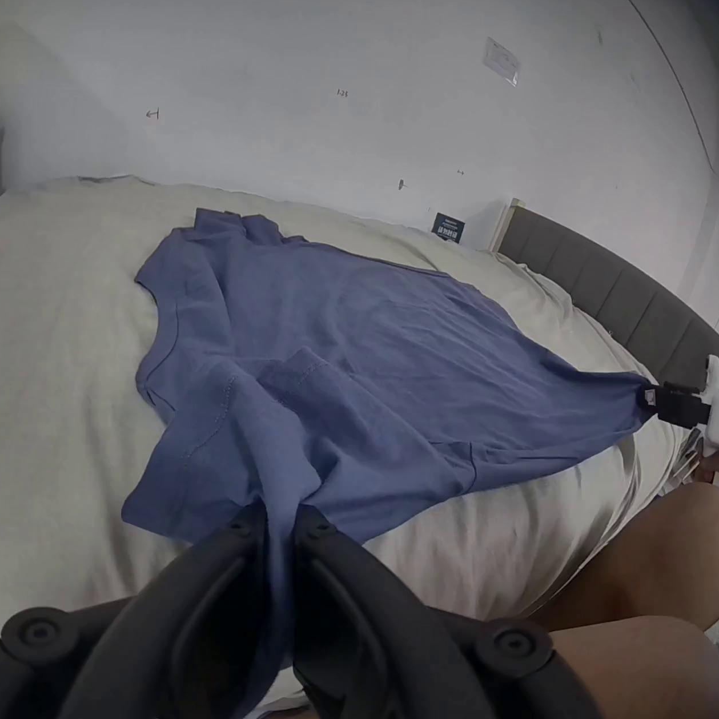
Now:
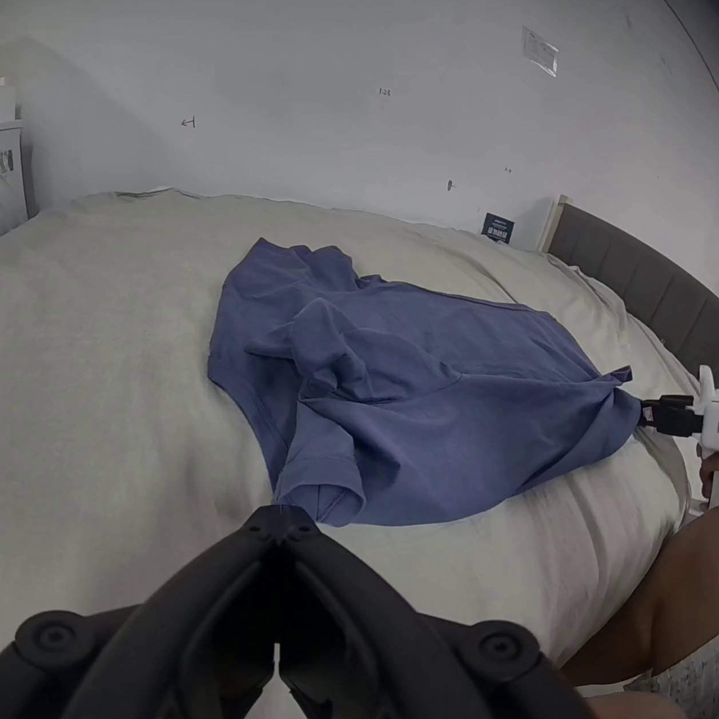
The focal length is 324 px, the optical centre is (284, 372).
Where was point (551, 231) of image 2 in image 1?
[502, 231]
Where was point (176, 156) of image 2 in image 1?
[138, 145]
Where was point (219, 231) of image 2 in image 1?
[167, 209]
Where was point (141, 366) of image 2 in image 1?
[75, 301]
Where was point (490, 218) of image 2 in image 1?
[440, 218]
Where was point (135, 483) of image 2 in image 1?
[49, 384]
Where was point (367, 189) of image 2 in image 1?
[320, 185]
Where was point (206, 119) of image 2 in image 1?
[170, 111]
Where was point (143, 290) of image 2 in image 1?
[88, 249]
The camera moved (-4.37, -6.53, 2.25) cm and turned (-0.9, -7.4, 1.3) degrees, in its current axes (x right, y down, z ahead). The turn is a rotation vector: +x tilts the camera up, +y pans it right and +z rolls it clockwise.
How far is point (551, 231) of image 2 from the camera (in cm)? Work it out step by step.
Same point in image 1: (502, 231)
Lens distortion: too large to triangulate
Depth ≈ 105.5 cm
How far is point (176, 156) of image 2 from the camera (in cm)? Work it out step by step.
Same point in image 1: (138, 145)
Lens distortion: too large to triangulate
Depth ≈ 90.0 cm
